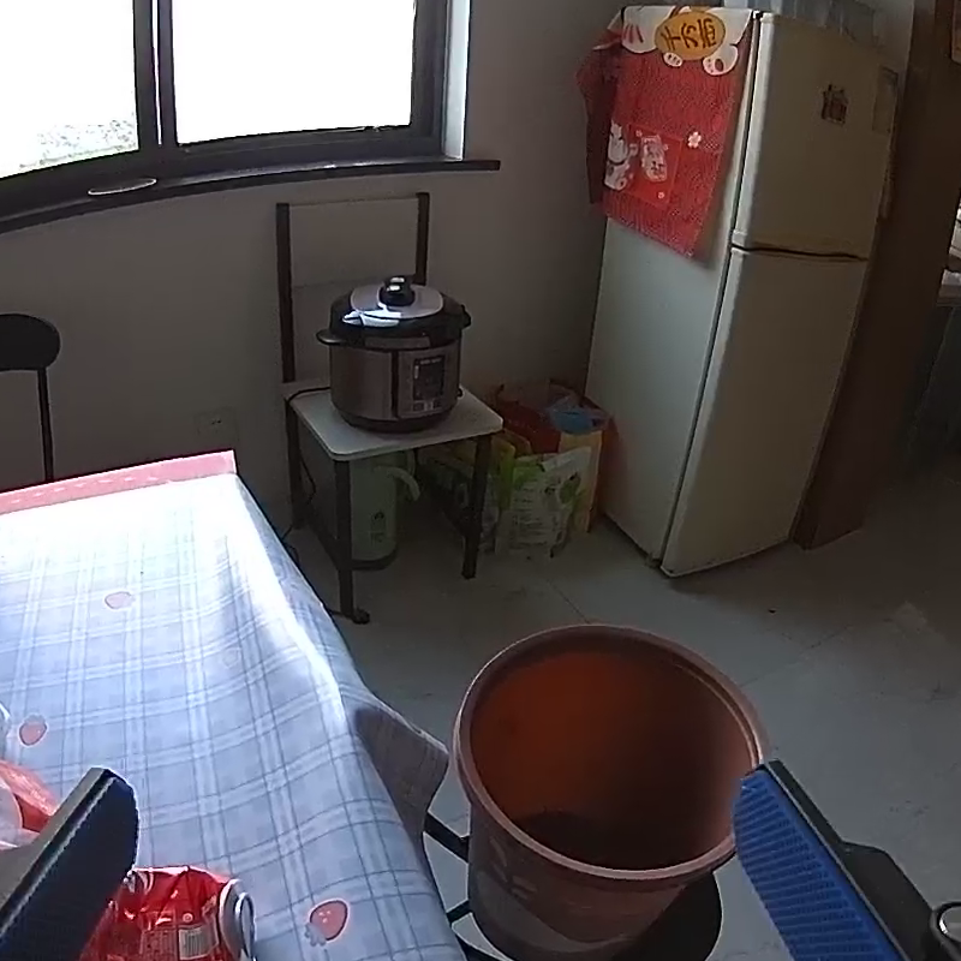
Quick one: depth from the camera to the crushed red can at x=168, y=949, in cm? Somewhere near 35.0 cm.
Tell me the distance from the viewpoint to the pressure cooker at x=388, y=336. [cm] I'd estimate 134.7 cm.
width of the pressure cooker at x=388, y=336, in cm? The pressure cooker at x=388, y=336: about 26.9 cm.
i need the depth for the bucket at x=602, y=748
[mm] That's 689 mm.
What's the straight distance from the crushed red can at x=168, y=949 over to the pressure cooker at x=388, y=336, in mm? It comes to 1181 mm.
